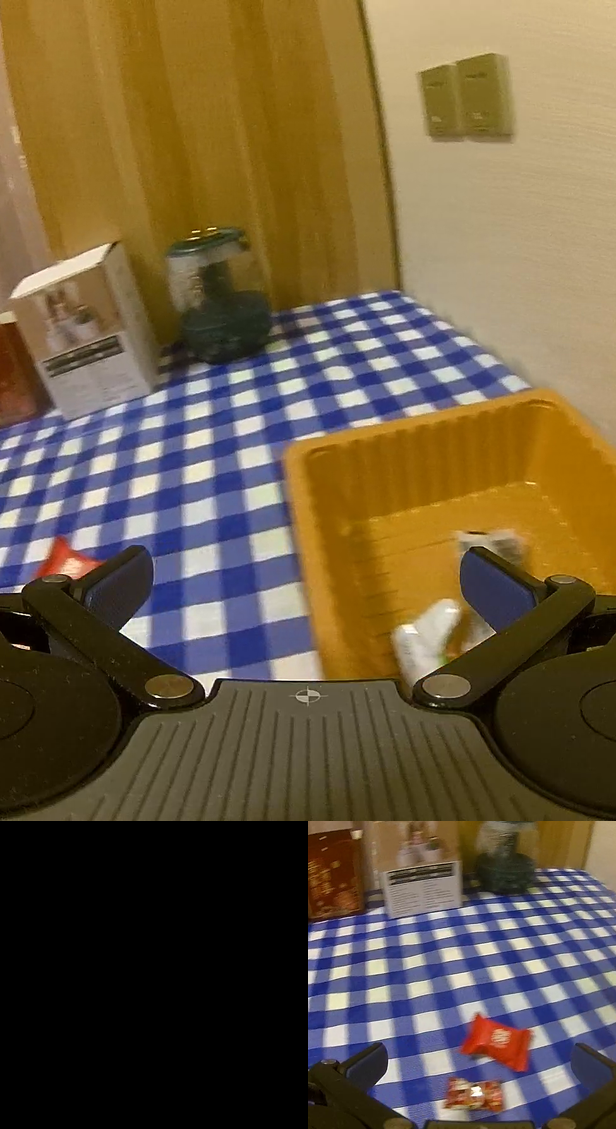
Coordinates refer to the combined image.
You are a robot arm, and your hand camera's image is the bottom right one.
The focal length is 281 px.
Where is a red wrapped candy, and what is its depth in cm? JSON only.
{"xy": [497, 1042], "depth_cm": 26.6}
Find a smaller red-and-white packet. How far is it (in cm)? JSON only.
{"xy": [474, 1094], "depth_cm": 24.1}
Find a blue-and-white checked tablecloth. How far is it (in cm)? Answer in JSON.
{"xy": [397, 980], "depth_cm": 35.7}
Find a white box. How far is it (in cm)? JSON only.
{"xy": [421, 860], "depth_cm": 41.4}
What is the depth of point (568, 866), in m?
0.681
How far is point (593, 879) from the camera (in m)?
0.650
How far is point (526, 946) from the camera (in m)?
0.422
